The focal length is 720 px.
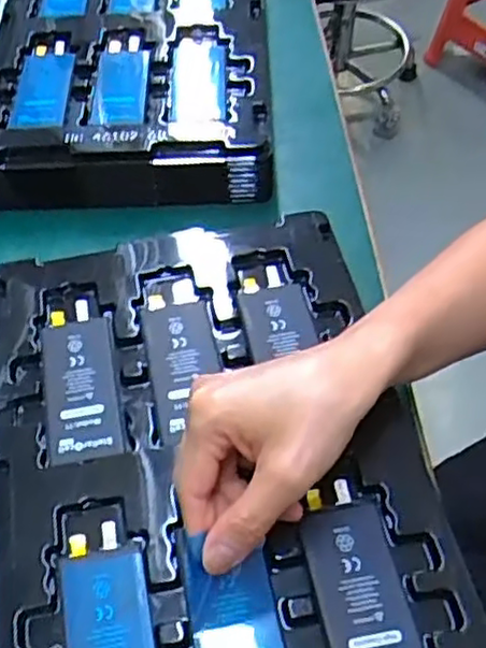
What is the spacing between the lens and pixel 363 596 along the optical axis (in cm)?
34.9

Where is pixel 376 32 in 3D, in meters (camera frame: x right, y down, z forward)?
(0.299, -0.655, 1.645)

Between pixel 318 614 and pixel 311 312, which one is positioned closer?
pixel 318 614

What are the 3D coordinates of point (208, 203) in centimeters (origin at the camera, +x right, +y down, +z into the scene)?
(-2.7, -9.2, 54.7)

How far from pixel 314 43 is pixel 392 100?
0.981 meters

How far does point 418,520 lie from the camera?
0.369 meters

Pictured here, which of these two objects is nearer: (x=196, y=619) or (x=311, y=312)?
(x=196, y=619)

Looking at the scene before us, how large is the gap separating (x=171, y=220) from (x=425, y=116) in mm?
1253

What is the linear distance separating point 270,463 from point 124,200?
0.287 meters

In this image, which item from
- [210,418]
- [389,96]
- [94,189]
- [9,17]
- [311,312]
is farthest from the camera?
[389,96]

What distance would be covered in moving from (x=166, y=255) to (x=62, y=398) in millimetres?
117

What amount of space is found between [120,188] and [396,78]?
3.984ft

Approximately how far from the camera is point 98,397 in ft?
1.351

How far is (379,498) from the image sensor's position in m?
0.378

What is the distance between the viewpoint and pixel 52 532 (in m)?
0.363

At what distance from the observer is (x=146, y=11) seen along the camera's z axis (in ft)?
2.007

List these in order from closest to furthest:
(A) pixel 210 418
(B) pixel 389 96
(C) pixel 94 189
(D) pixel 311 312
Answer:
(A) pixel 210 418 < (D) pixel 311 312 < (C) pixel 94 189 < (B) pixel 389 96

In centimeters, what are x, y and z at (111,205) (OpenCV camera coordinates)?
(-10.2, -9.1, 54.8)

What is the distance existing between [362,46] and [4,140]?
1.296 metres

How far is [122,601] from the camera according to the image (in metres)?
0.346

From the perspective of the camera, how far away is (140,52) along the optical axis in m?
0.586

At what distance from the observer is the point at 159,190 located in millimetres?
537
